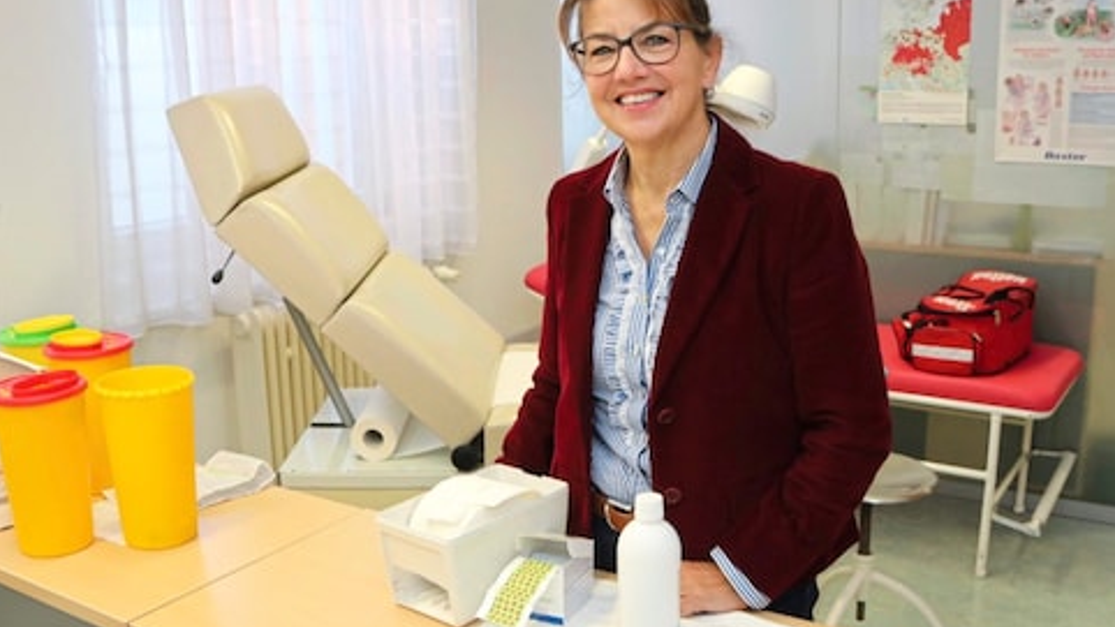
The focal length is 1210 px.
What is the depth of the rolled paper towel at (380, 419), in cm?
275.6
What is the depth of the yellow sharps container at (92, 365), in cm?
206.8
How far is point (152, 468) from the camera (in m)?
1.785
